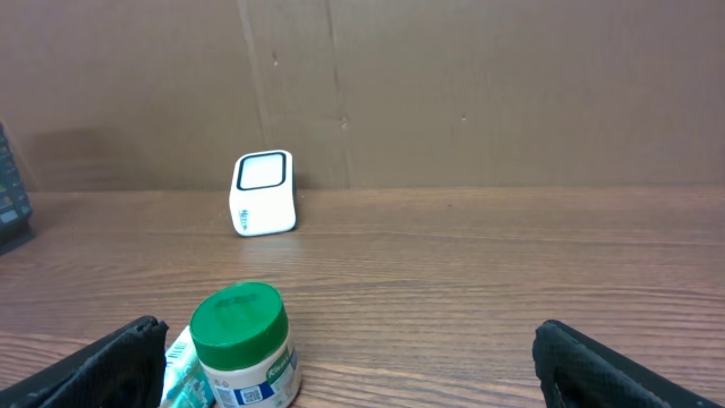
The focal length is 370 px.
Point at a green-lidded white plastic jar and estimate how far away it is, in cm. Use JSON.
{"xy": [240, 324], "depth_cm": 25.1}
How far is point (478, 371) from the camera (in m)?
0.294
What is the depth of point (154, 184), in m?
0.757
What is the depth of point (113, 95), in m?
0.687
